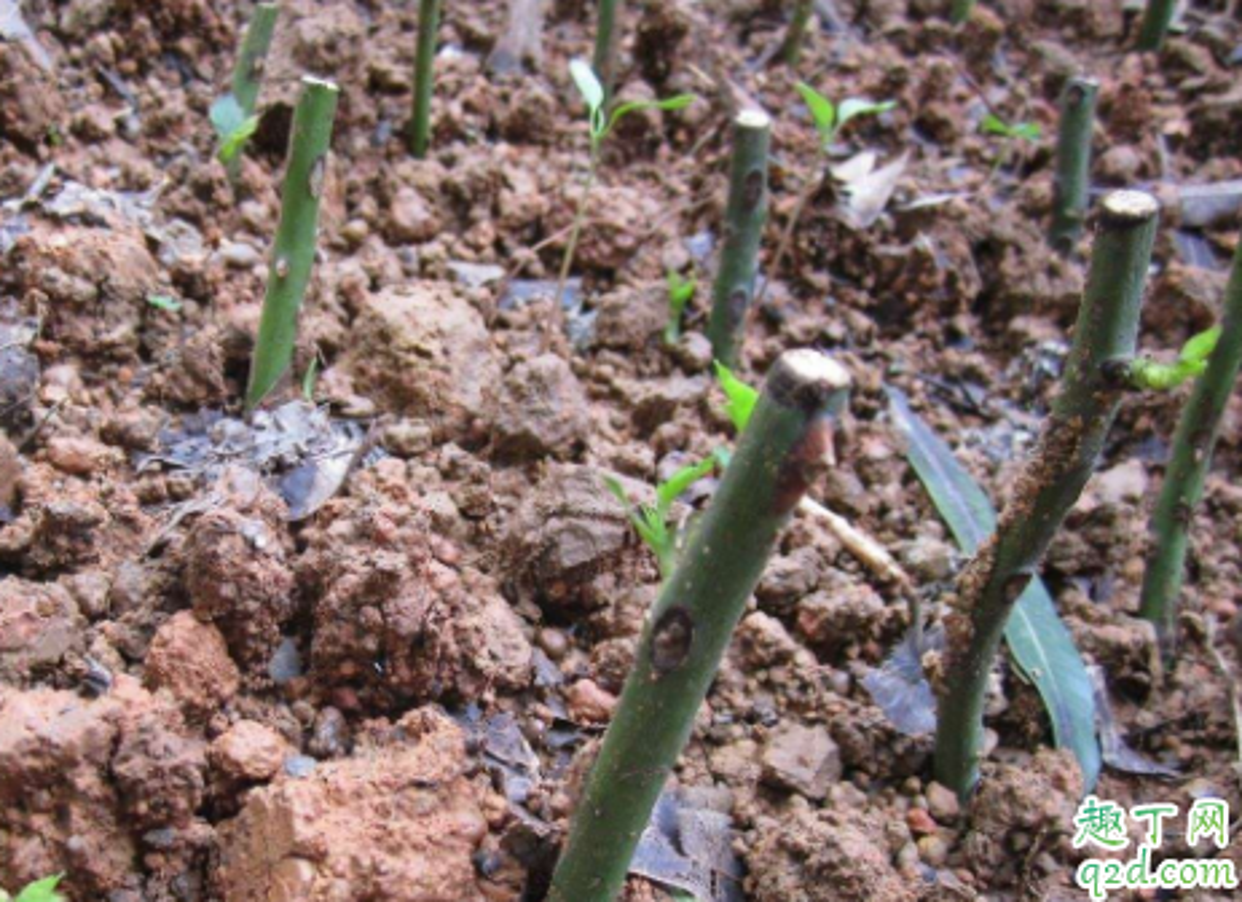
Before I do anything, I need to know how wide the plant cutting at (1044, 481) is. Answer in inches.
0.4 inches
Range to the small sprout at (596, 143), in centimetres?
45.6 centimetres
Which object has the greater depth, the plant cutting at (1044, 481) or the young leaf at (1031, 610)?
The young leaf
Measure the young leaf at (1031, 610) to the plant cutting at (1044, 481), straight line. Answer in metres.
0.078 metres
